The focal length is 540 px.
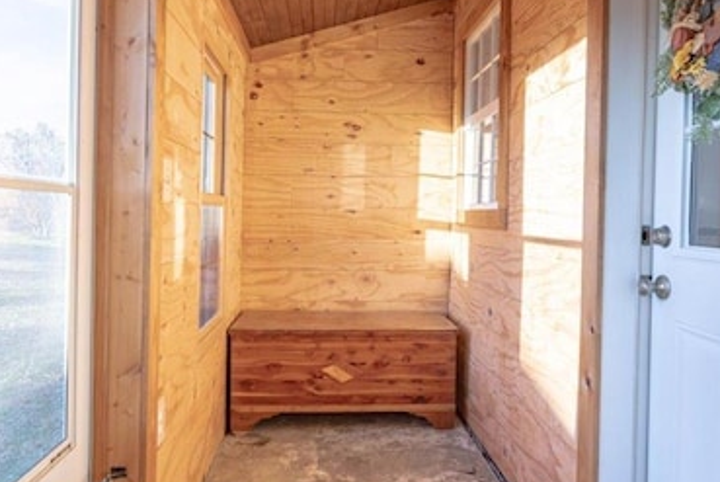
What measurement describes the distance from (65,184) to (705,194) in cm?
163

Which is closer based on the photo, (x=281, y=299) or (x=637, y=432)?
(x=637, y=432)

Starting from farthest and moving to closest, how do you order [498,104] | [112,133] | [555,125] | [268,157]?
[268,157], [498,104], [555,125], [112,133]

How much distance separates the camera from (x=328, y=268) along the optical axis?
3.60 metres

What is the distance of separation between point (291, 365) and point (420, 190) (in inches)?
56.9

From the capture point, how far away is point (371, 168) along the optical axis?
11.9 ft

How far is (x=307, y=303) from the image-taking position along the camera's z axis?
3.58m

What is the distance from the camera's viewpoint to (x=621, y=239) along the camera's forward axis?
5.23 ft

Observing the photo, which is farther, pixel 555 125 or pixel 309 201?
pixel 309 201

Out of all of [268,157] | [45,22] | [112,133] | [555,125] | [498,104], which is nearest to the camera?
[45,22]

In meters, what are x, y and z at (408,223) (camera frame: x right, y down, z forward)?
(0.33, -0.12, 3.65)

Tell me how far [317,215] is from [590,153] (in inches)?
86.4

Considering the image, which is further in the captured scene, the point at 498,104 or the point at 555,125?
the point at 498,104

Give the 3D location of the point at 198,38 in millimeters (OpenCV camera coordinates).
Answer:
(-634, -795, 2110)

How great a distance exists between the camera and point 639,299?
1.60 m

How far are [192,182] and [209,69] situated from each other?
0.70 meters

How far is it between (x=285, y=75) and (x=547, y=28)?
6.40ft

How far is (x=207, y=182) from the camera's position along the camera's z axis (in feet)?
8.55

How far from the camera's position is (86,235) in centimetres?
141

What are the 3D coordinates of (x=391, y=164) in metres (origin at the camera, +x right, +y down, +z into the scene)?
(0.21, -0.51, 3.63)

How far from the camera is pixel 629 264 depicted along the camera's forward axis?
160 centimetres

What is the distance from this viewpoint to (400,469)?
261cm

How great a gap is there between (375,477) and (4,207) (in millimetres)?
2014
